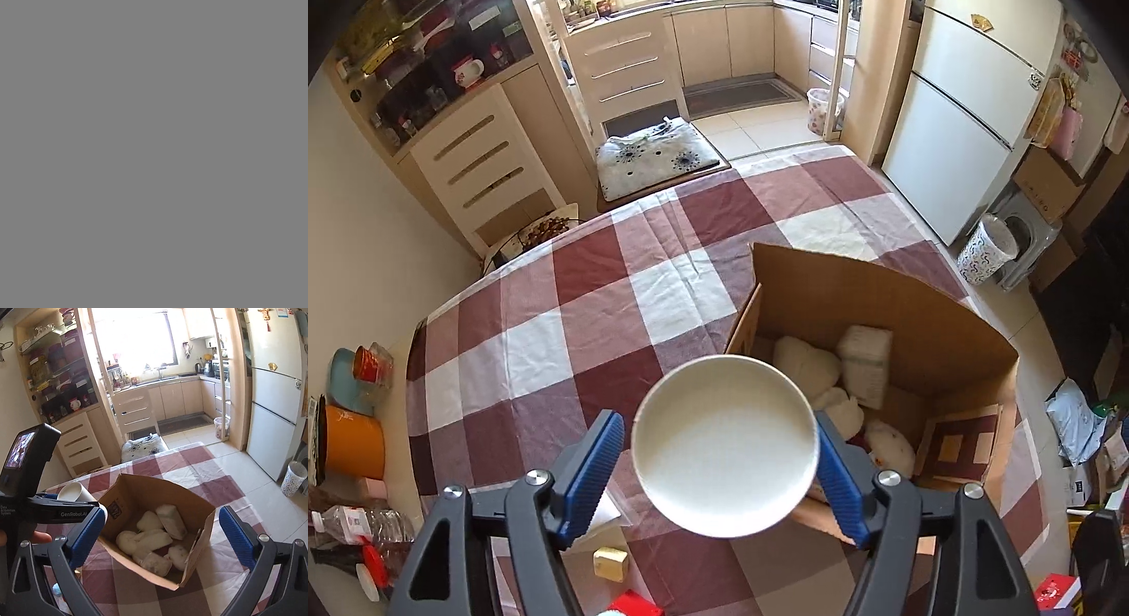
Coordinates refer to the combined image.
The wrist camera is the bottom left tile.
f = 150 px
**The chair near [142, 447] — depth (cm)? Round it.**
128 cm

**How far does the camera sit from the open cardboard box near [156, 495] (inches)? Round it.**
13 in

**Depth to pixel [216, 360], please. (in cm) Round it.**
151 cm

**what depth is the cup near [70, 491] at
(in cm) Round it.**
23 cm

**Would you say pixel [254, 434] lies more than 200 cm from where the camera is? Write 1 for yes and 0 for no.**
0

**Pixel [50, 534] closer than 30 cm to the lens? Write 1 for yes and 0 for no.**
0

